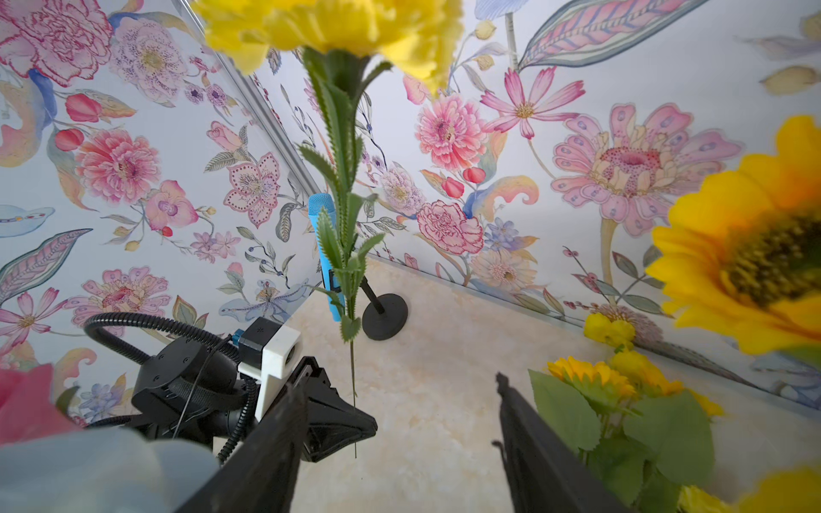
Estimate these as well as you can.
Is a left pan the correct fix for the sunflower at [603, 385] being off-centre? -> No.
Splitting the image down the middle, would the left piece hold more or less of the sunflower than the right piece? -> Less.
